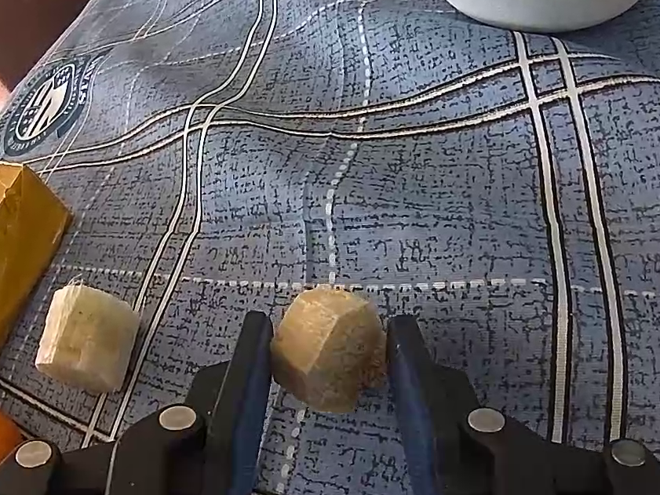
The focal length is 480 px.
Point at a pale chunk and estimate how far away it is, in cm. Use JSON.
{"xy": [330, 338], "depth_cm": 10.5}
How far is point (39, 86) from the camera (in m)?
0.399
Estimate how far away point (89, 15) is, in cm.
47.9
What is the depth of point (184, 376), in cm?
15.2
